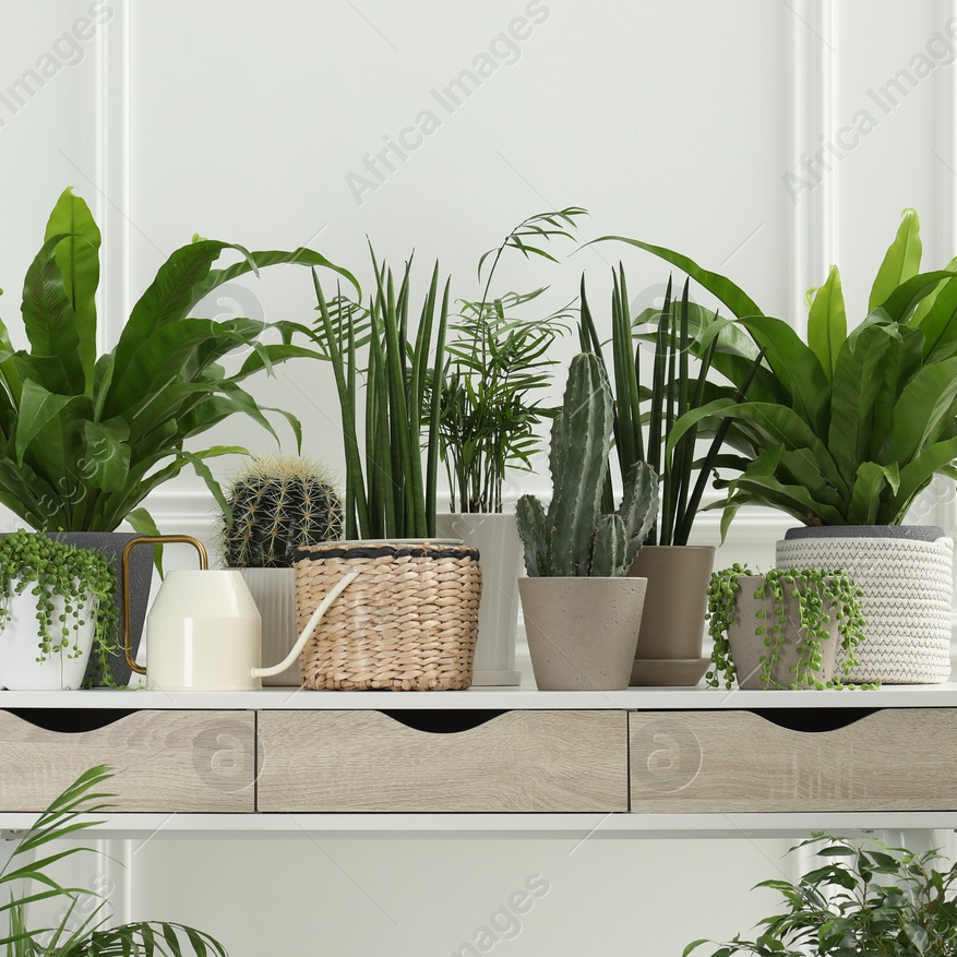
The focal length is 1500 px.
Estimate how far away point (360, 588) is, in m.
1.41
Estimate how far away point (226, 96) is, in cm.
181.6
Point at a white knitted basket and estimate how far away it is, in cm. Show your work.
Pixel: (889, 601)
Endpoints: (834, 536), (949, 678)
Size in pixels = sqrt((949 - 834)^2 + (678 - 536)^2) = 183 px
Actual size ≈ 17.8 cm
Depth = focal length * actual size / size in pixels = 1500 * 17.8 / 183 = 145.9 cm
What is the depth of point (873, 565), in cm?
146.5
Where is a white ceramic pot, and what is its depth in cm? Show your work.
Pixel: (495, 590)
Endpoints: (482, 515), (502, 683)
Size in pixels = sqrt((502 - 482)^2 + (683 - 515)^2) = 169 px
Actual size ≈ 17.1 cm
Depth = focal length * actual size / size in pixels = 1500 * 17.1 / 169 = 151.8 cm
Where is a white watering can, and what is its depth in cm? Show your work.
Pixel: (207, 627)
Endpoints: (121, 610), (304, 646)
Size in pixels = sqrt((304 - 121)^2 + (646 - 610)^2) = 187 px
Actual size ≈ 17.8 cm
Depth = focal length * actual size / size in pixels = 1500 * 17.8 / 187 = 142.8 cm
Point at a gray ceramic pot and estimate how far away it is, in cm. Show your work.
Pixel: (138, 587)
Endpoints: (111, 531), (124, 684)
Size in pixels = sqrt((124 - 111)^2 + (684 - 531)^2) = 154 px
Actual size ≈ 15.3 cm
Depth = focal length * actual size / size in pixels = 1500 * 15.3 / 154 = 149.0 cm
